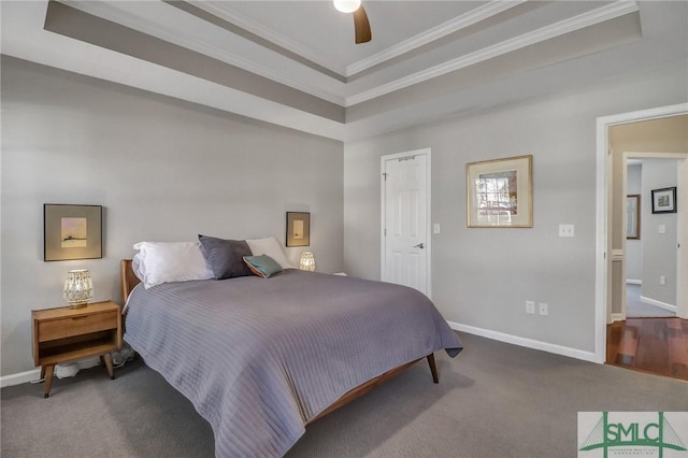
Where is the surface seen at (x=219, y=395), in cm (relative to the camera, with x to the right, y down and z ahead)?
(-55, 74, 149)

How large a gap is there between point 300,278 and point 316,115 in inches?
75.8

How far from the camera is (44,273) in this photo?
2.60 meters

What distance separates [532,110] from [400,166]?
1582 millimetres

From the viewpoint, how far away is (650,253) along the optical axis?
5.02m

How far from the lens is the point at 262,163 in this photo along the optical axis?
13.2ft

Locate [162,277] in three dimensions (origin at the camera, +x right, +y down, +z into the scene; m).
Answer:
(-1.48, 0.40, 2.73)

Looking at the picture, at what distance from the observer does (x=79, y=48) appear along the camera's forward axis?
7.80ft

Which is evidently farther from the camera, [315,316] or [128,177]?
[128,177]

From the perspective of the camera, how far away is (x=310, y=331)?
173cm

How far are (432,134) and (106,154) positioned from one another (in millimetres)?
3344

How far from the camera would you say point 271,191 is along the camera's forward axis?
411cm

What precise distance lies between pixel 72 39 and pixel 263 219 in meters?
2.30

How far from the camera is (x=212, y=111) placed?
3568 millimetres

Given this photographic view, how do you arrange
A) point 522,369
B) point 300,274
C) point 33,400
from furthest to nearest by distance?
point 300,274, point 522,369, point 33,400

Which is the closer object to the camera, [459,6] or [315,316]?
[315,316]

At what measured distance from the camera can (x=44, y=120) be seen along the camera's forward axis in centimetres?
260

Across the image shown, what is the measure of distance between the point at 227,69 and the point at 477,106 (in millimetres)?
2494

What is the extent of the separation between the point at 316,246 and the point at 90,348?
2711 millimetres

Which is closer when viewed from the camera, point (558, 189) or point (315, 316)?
point (315, 316)

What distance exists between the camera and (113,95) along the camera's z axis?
2924 millimetres

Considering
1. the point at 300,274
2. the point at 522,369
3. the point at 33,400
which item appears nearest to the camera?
the point at 33,400

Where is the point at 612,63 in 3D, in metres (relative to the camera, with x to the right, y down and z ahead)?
(2.07, -1.27, 2.59)
